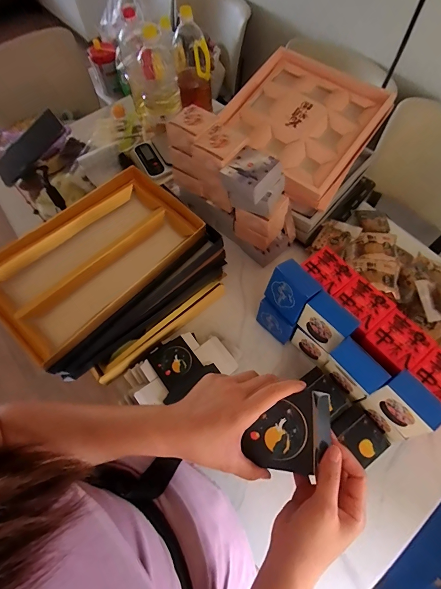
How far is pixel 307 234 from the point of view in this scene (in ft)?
2.544

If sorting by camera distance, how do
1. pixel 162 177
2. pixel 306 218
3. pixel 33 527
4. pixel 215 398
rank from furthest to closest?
pixel 162 177, pixel 306 218, pixel 215 398, pixel 33 527

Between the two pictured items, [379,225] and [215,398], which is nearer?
[215,398]

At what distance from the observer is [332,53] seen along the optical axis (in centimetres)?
101.0

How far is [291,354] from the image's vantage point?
0.687 m

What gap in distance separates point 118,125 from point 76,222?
47.9 centimetres

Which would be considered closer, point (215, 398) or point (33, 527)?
point (33, 527)

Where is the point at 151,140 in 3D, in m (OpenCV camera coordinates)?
(-0.195, -0.435, 0.907)

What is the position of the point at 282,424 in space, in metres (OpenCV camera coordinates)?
(0.069, 0.144, 0.356)

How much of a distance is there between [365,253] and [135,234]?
1.681 ft

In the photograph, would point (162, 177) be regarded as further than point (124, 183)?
Yes

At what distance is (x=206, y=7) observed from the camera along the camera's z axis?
4.287ft

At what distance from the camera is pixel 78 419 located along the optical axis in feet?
1.169

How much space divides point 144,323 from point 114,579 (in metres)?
0.467

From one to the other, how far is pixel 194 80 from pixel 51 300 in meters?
0.759

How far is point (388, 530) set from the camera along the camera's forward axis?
1.786 ft

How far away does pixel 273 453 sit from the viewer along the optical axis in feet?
1.156

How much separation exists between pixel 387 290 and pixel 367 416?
26.8 cm

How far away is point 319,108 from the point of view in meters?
0.763

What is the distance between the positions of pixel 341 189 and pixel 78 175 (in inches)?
27.56

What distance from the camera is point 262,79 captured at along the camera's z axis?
810mm

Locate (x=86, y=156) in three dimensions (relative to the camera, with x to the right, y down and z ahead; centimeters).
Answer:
(-36.3, -37.5, 87.3)

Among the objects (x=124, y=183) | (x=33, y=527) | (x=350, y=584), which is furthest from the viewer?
(x=124, y=183)
